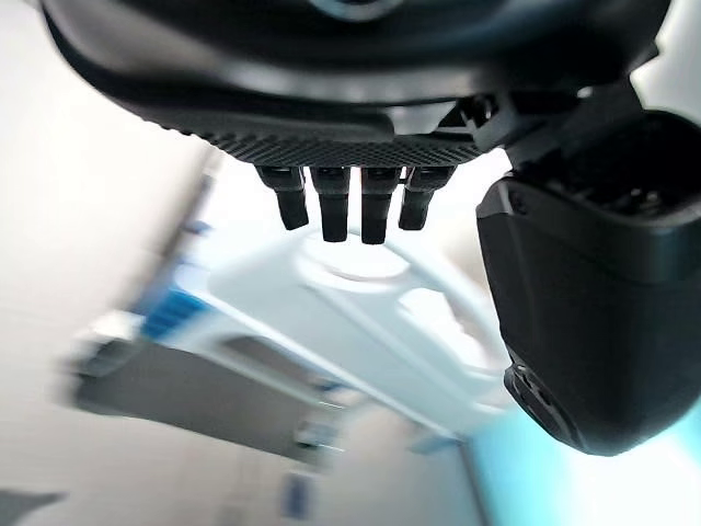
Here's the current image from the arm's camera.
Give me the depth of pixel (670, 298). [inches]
~1.9 in

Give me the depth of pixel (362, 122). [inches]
~2.2 in

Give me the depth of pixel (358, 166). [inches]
~3.2 in

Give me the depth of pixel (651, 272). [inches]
~1.8 in

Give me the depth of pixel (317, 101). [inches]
~2.1 in

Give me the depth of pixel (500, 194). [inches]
~2.4 in

